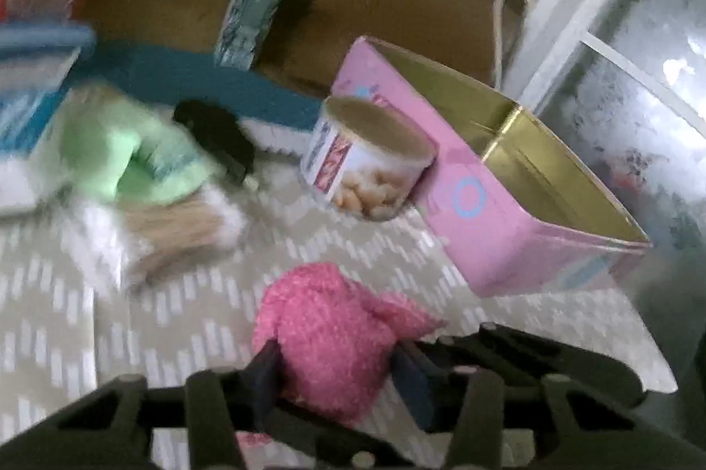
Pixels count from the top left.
Question: Point to the fuzzy pink cloth, then give the depth in millimeters.
Answer: (329, 334), 133mm

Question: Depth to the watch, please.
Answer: I can't find the watch in this picture.

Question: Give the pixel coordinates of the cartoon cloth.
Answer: I can't answer that: there isn't a cartoon cloth in the photo.

Question: Does the round snack can fit in 160mm of space side to side? Return a boolean.
Answer: True

